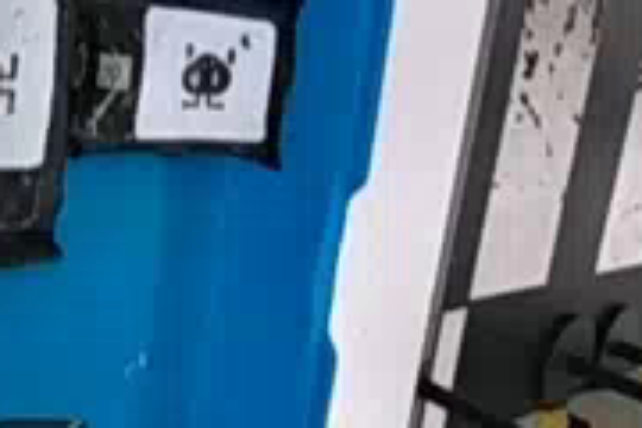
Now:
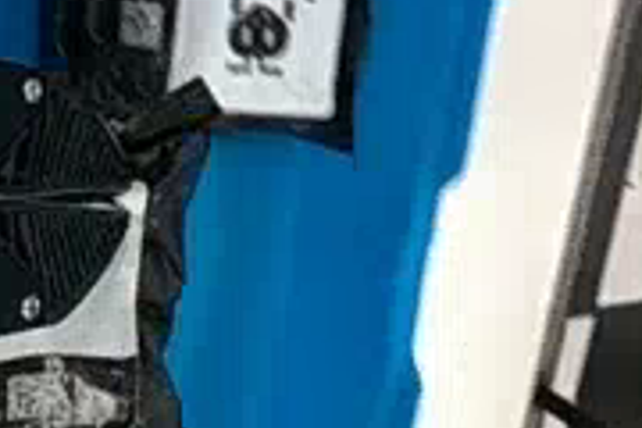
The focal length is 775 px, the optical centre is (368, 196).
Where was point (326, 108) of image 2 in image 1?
[259, 134]
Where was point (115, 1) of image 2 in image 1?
[95, 54]
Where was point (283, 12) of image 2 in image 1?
[227, 59]
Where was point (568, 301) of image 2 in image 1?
[444, 295]
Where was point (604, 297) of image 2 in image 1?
[476, 290]
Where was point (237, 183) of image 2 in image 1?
[180, 196]
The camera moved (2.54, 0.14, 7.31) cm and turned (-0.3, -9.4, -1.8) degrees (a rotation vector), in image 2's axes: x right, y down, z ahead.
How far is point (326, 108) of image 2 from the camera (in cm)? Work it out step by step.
In image 1: (259, 134)
Lens distortion: small
Without the rotation = (259, 134) rotated by (0.3, 9.4, 1.8) degrees = (389, 129)
Disparity in x = 389 − 326 = 63 px
Pixels from centre = 389 − 368 = 21 px
Depth = (focal length × move right − pixels from centre × move ahead) ÷ disparity = (775 × 2.54 − 21 × 7.31) ÷ 63 = (1968.5 − 153.51) ÷ 63 = 1814.99 ÷ 63 = 28.8 cm
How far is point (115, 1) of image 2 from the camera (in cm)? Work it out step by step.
In image 1: (95, 54)
Lens distortion: small
Without the rotation = (95, 54) rotated by (0.3, 9.4, 1.8) degrees = (235, 50)
Disparity in x = 235 − 115 = 120 px
Pixels from centre = 235 − 368 = -133 px
Depth = (focal length × move right − pixels from centre × move ahead) ÷ disparity = (775 × 2.54 − (-133) × 7.31) ÷ 120 = (1968.5 − (-972.23)) ÷ 120 = 2940.73 ÷ 120 = 24.5 cm
